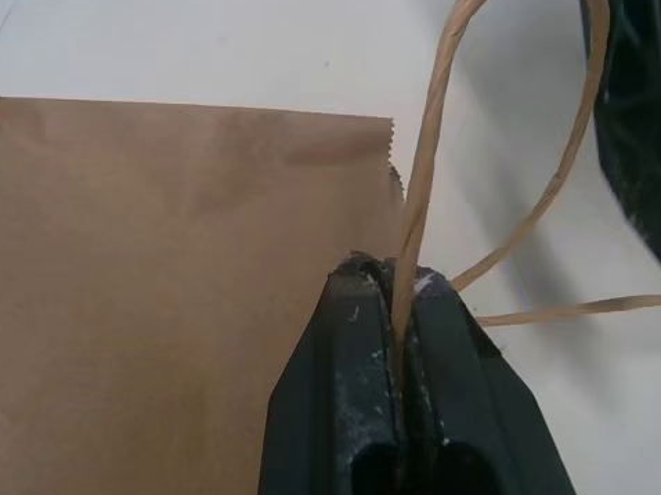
In the real scene, point (440, 375) and point (309, 353) are separated by 1.6 cm, point to point.
In the real scene, point (356, 409) and point (405, 463) are separated by 0.9 cm, point to point.
In the real scene, point (443, 365) and point (418, 313) are separated by 0.9 cm, point to point.
Point (309, 353) appears at a camera distance of 6.9 cm.
Between point (405, 463) and point (475, 104), the nearer to the camera turns out to be point (405, 463).
The z-distance from the camera to point (440, 375) is 6.5 cm.
